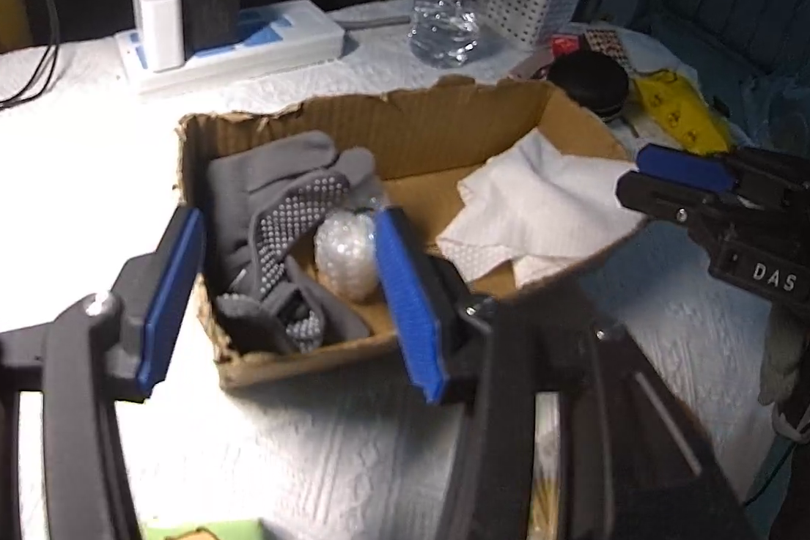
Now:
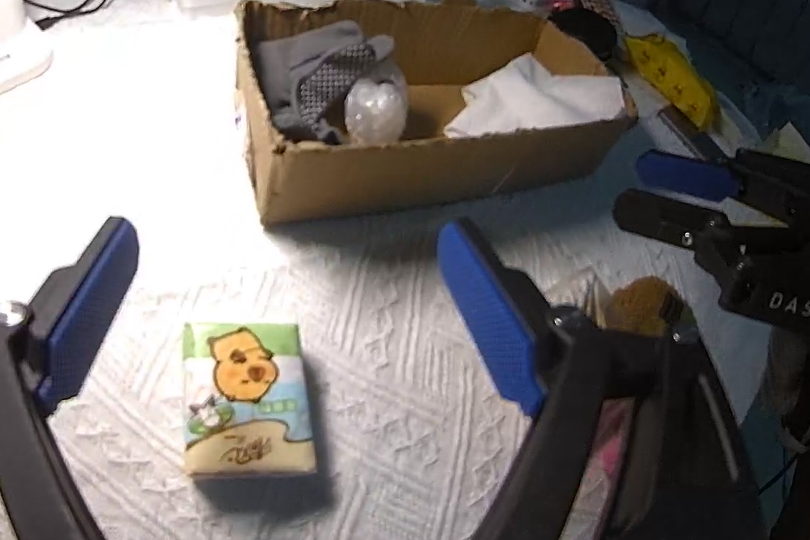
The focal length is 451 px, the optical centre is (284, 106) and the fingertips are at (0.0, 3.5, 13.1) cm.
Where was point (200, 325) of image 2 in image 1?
[156, 524]
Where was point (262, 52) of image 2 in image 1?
[213, 174]
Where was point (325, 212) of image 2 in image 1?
[294, 374]
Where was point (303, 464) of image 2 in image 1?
out of view
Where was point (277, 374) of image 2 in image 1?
out of view
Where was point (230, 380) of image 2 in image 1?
out of view
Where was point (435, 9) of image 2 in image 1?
[426, 94]
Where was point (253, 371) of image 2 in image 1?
out of view
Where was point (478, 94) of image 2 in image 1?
[477, 190]
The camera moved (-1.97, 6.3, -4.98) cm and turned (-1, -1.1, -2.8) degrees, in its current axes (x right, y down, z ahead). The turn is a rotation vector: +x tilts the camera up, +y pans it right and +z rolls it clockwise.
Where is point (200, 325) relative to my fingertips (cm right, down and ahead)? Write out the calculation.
Same point in image 1: (156, 524)
Lens distortion: too large to triangulate
Depth ≈ 15.8 cm
Right of the camera ≈ -3.3 cm
Down from the camera ≈ 8.5 cm
From the fingertips = (right, down, depth) − fingertips = (-3.3, 8.5, 15.8) − (0.0, 3.5, 13.1) = (-3.3, 5.0, 2.7) cm
Between the fingers? no
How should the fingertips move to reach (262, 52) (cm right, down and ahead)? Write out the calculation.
Same point in image 1: (213, 174)
Lens distortion: small
With the camera's turn undone = (213, 174) rotated by (1, 1.1, 2.8) degrees = (219, 162)
Shift in y = 162 − 52 = 110 px
Pixels from centre = 162 − 106 = 56 px
Depth = (focal length × move down − pixels from centre × move ahead) ÷ shift = (451 × 6.3 − 56 × (-4.98)) ÷ 110 = (2841.3 − (-278.88)) ÷ 110 = 3120.18 ÷ 110 = 28.4 cm
Right of the camera = (x − centre x) × depth ÷ focal length = (262 − 284) × 28.4 ÷ 451 = -1.4 cm
Down from the camera = (y − centre y) × depth ÷ focal length = (52 − 106) × 28.4 ÷ 451 = -3.4 cm
From the fingertips = (right, down, depth) − fingertips = (-1.4, -3.4, 28.4) − (0.0, 3.5, 13.1) = (-1.4, -6.9, 15.3) cm
Between the fingers? no
